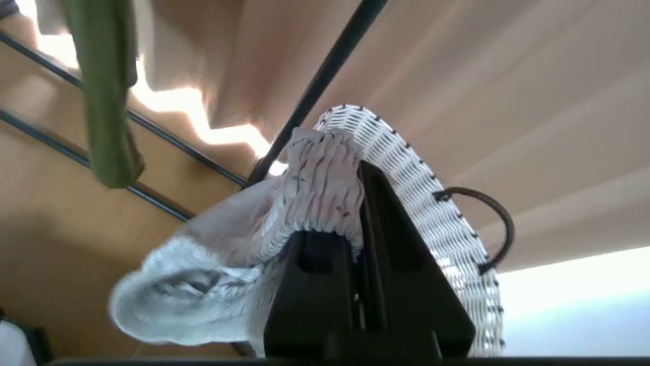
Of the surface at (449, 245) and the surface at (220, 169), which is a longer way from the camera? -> The surface at (220, 169).
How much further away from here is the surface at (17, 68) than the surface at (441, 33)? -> 0.142 m.
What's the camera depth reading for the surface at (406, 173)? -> 0.616 m.
